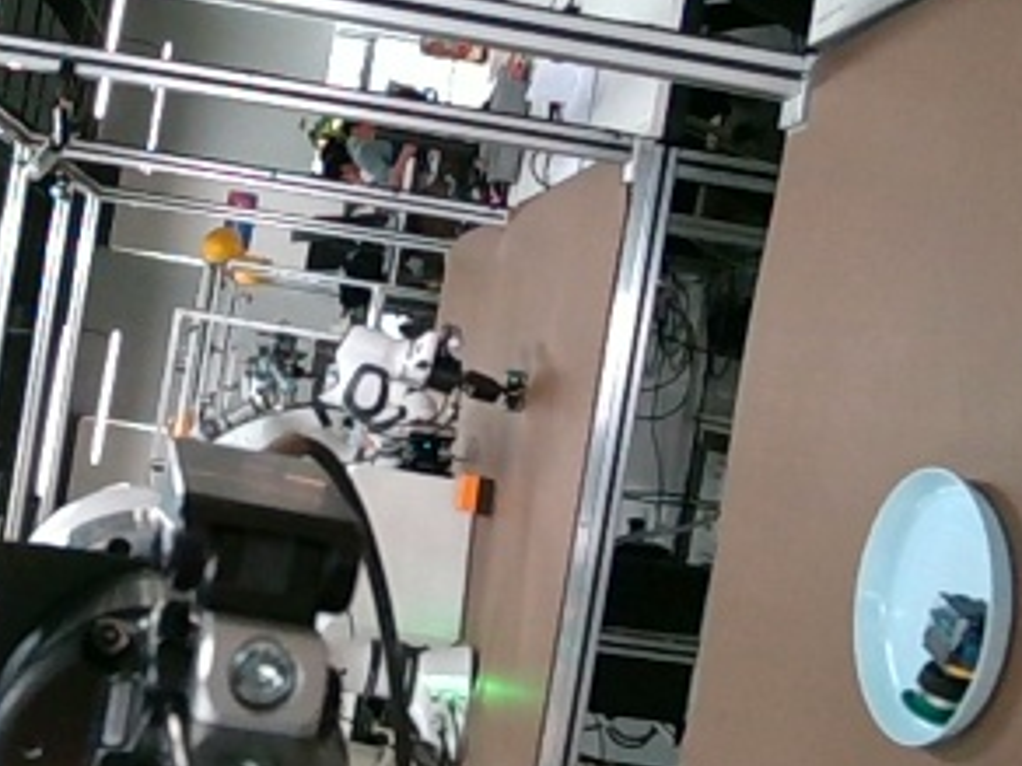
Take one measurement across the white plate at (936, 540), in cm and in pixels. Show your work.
Real span ≈ 18.2 cm
Edge pixels: (932, 470), (932, 743)
Span in the image = 743 - 470 = 273 px
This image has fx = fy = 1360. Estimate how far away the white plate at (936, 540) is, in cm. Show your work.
Distance = focal length × real span / span in the image = 1360 × 18.2 / 273 = 90.7 cm
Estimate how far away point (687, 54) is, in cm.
133.5
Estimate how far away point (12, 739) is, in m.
0.310
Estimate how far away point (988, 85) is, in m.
0.978
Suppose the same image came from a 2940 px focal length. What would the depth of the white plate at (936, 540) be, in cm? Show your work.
Distance = focal length × real span / span in the image = 2940 × 18.2 / 273 = 196.0 cm
